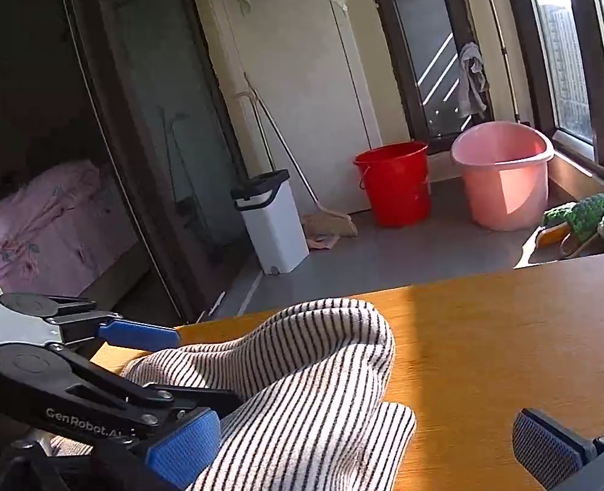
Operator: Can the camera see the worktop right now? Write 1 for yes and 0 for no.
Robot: 1
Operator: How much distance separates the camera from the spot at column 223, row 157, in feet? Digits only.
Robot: 7.5
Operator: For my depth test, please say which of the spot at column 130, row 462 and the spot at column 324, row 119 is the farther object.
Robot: spot at column 324, row 119
